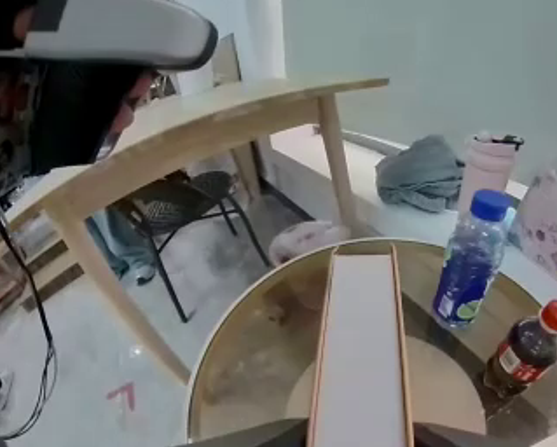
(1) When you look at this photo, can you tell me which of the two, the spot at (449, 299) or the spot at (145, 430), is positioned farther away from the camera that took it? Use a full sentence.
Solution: Seen from the camera, of the spot at (449, 299) and the spot at (145, 430) the further one is the spot at (145, 430).
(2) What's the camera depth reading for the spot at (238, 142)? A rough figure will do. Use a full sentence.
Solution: The distance from the camera to the spot at (238, 142) is 21 inches.
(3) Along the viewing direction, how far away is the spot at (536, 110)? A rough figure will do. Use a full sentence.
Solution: The distance between the lens and the spot at (536, 110) is 16 inches.
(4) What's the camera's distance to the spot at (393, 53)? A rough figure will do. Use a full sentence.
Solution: The camera is separated from the spot at (393, 53) by 29 inches.
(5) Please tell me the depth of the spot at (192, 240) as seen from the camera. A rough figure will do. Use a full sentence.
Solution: The z-distance from the camera to the spot at (192, 240) is 65 inches.
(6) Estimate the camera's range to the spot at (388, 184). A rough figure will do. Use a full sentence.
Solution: Looking through the camera, the spot at (388, 184) is about 27 inches away.
